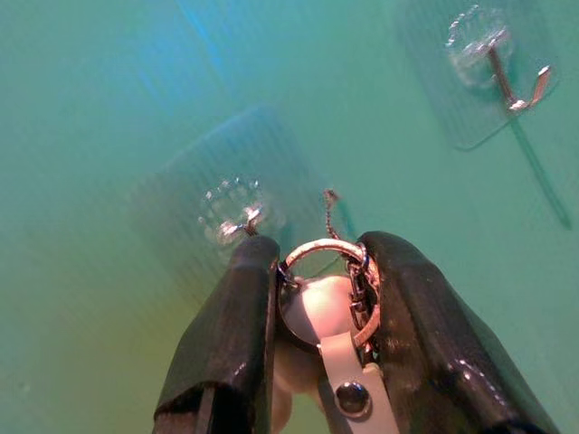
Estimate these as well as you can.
Q1. Pick the farther one: the spot at pixel (195, 158) or the spot at pixel (360, 415).
A1. The spot at pixel (195, 158).

Q2. What's the z-distance of the spot at pixel (345, 357) from the camera in inches?
A2. 3.2 inches.

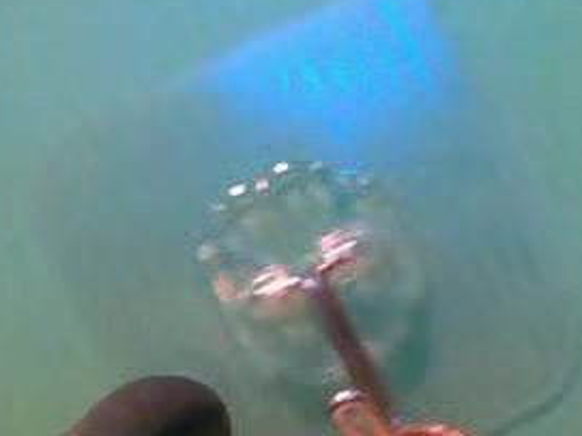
Q3. What's the z-distance of the hook at (323, 303) from the camera in inches?
A3. 4.7 inches.

